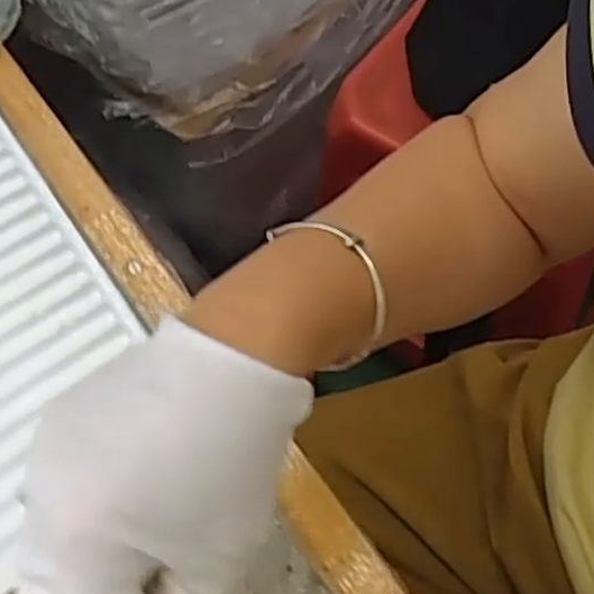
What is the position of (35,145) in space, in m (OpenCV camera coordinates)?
(-0.169, -0.101, 0.542)

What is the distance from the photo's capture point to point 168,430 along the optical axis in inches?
10.00

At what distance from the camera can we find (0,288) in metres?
0.495

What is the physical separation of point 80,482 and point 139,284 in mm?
238

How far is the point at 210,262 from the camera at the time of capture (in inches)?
41.09

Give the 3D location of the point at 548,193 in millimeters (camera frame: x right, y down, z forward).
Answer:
(114, -47, 355)

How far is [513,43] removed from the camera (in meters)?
0.810

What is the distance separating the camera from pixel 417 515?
55.6 centimetres

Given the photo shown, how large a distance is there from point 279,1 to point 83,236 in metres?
0.450

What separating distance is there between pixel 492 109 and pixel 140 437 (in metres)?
0.233

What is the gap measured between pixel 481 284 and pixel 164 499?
19.5 centimetres

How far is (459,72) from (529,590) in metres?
0.513

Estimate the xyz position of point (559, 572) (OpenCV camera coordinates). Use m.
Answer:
(0.151, 0.155, 0.464)

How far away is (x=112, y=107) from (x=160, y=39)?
0.340 ft

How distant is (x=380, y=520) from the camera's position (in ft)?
1.836

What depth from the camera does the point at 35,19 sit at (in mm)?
879

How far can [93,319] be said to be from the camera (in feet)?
1.565

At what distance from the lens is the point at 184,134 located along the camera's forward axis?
0.826 metres
